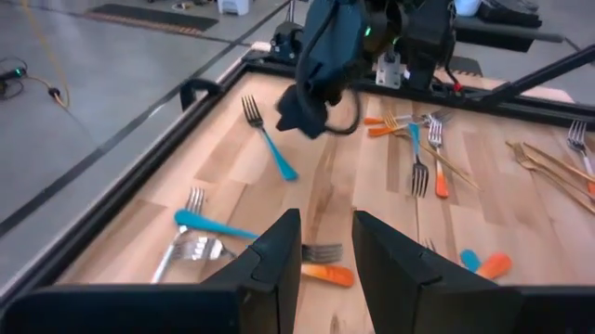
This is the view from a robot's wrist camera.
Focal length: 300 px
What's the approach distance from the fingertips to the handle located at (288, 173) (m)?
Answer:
Approx. 0.308 meters.
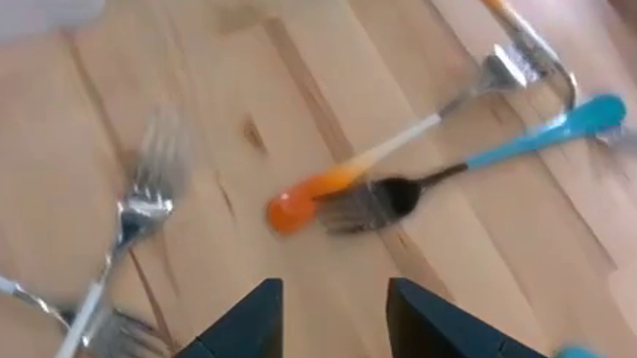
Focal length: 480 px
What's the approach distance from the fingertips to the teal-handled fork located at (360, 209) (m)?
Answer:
Approx. 0.145 meters.
